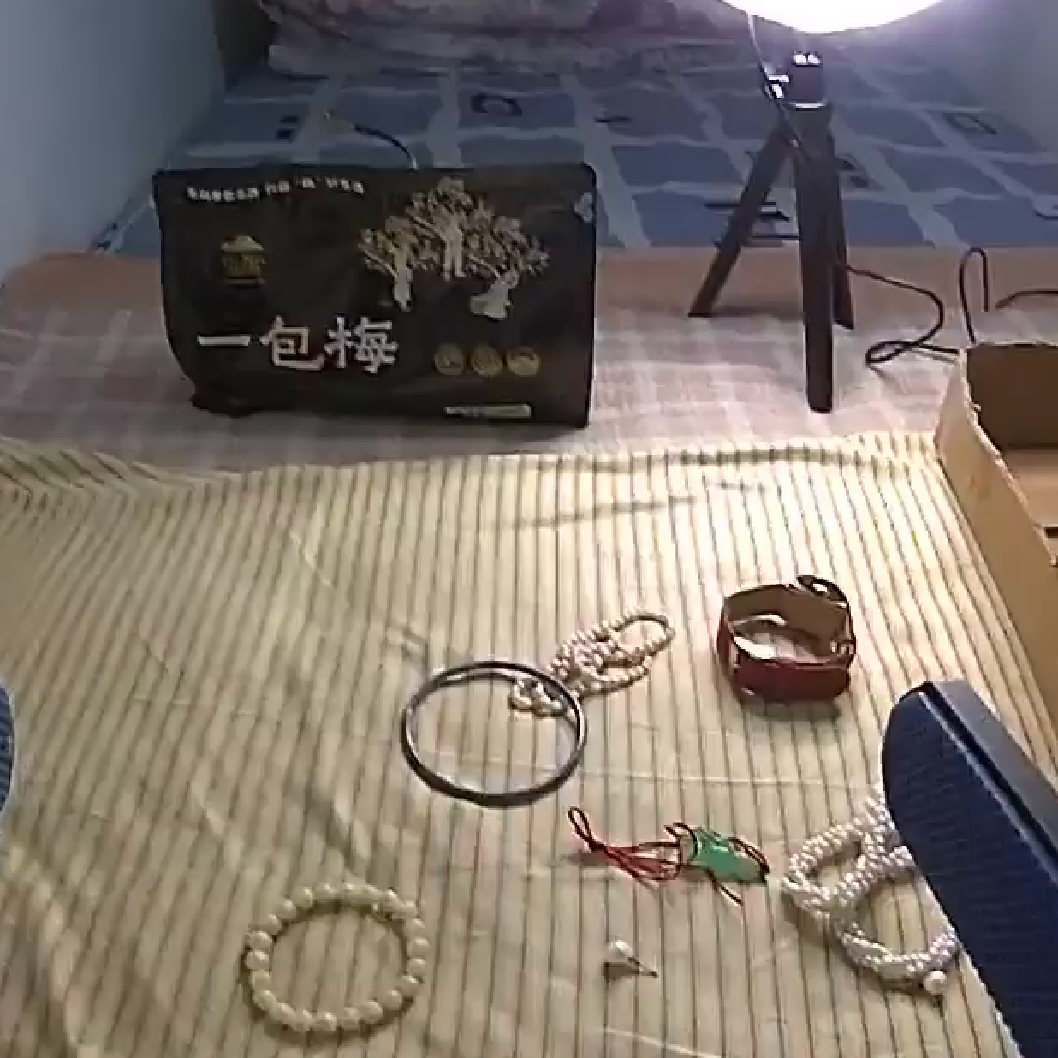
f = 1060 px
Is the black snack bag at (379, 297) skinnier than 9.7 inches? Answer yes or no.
Yes
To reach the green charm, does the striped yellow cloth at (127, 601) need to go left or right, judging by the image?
Right
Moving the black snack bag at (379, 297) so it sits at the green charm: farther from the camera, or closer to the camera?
Closer
